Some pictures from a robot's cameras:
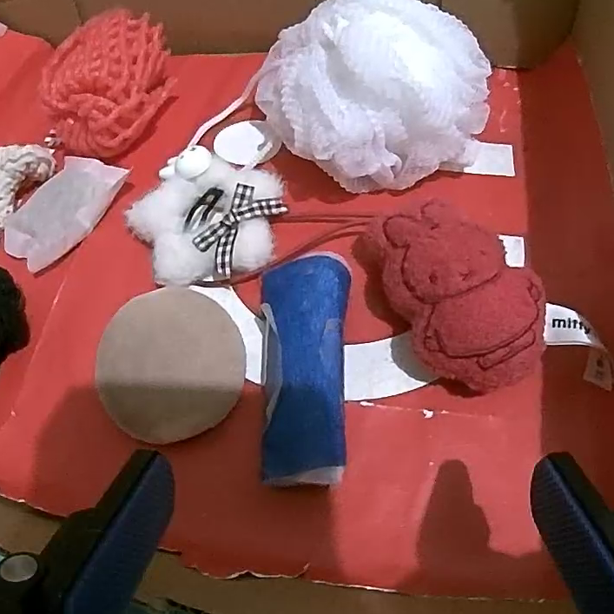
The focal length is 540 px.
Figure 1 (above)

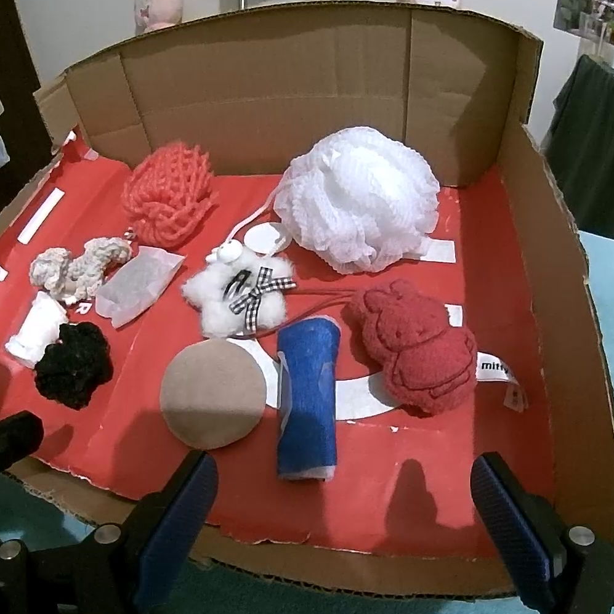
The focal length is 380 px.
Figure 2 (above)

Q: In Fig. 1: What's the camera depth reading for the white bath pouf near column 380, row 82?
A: 17.4cm or so.
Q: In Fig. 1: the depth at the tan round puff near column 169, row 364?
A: It's about 16.7cm away.
